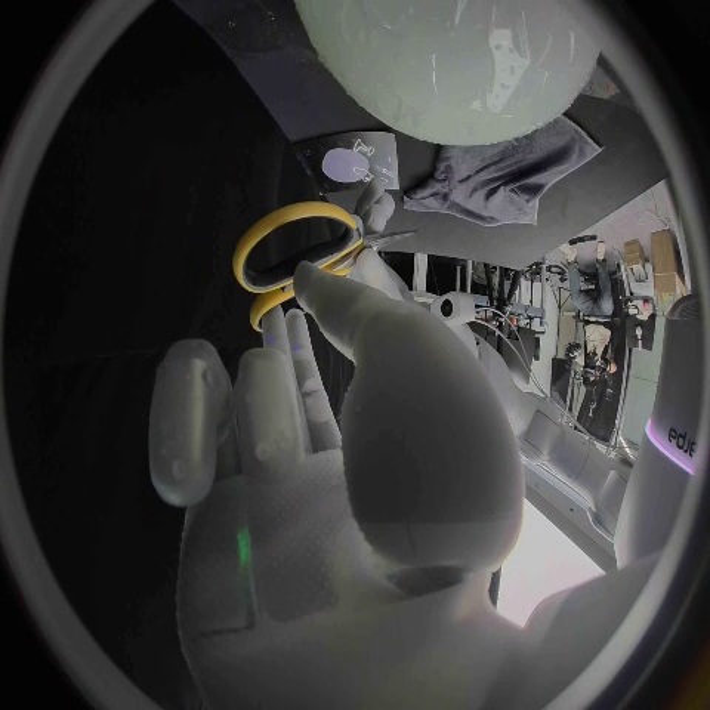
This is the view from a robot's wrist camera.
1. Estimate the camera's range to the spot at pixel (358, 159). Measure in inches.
It's about 10.7 in away.
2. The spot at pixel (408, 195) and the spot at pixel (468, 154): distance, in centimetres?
Approximately 13.8 cm.
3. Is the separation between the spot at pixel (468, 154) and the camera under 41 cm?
Yes.
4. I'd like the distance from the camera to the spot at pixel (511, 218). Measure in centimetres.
Its depth is about 30.2 cm.
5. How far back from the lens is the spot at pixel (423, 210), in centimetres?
37.6 cm from the camera.
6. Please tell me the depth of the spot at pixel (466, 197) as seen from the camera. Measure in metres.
Depth: 0.303 m.
